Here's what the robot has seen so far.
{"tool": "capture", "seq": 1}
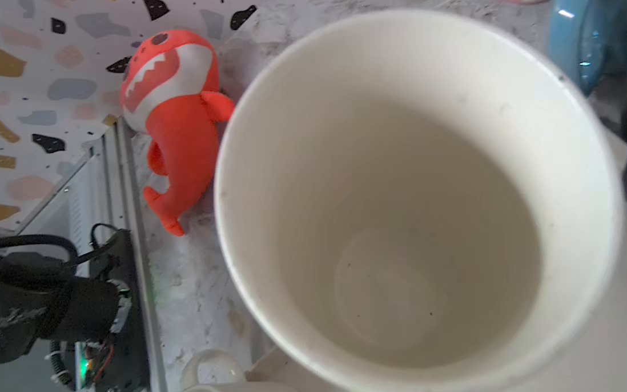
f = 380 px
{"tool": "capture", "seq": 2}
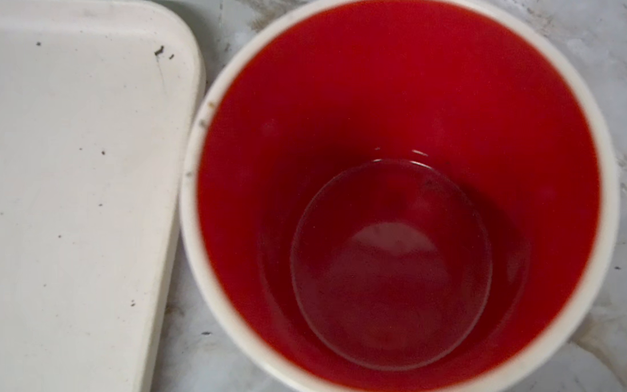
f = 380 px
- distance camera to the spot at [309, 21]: 0.09m
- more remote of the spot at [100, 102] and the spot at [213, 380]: the spot at [100, 102]
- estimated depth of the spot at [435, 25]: 0.09m
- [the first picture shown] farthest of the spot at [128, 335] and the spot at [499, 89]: the spot at [128, 335]
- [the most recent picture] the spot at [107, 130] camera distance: 0.18m
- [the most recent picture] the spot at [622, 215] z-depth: 0.14m
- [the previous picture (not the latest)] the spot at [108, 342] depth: 0.46m
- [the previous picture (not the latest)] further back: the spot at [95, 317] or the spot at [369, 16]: the spot at [95, 317]
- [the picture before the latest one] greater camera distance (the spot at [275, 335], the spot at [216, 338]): the spot at [216, 338]
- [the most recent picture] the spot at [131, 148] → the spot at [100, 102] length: 0.03m
